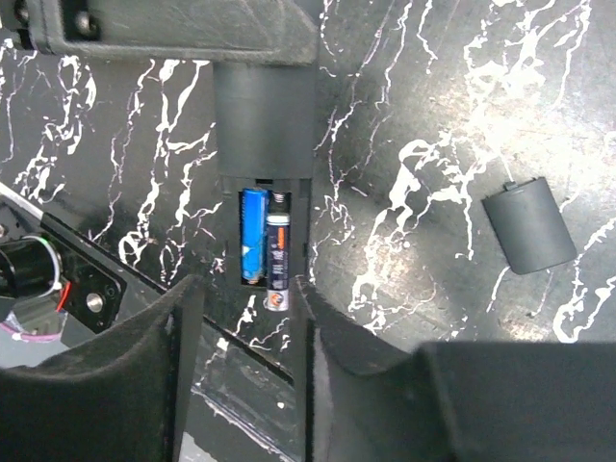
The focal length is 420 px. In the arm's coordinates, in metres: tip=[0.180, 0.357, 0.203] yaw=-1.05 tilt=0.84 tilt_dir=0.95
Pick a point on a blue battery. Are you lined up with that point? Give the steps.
Blue battery: at (254, 196)
Going straight down, the gripper lands at: (278, 266)
Error right in the picture ≈ -0.007 m
Error up in the picture ≈ 0.030 m
Picture right, in the arm's axes = (cos(yaw), sin(yaw)) = (cos(-1.05), sin(-1.05)) = (0.498, -0.867)
Picture up, in the arm's axes = (-sin(yaw), cos(yaw)) = (0.867, 0.498)
Move = error right × picture right + error up × picture up = -0.007 × (0.498, -0.867) + 0.030 × (0.867, 0.498) = (0.023, 0.021) m
Target = tip + move = (0.180, 0.357) + (0.023, 0.021) = (0.203, 0.378) m
Distance to move = √(0.023² + 0.021²) = 0.031 m
Lined up (within 0.02 m)? 0.031 ≥ 0.02, so no
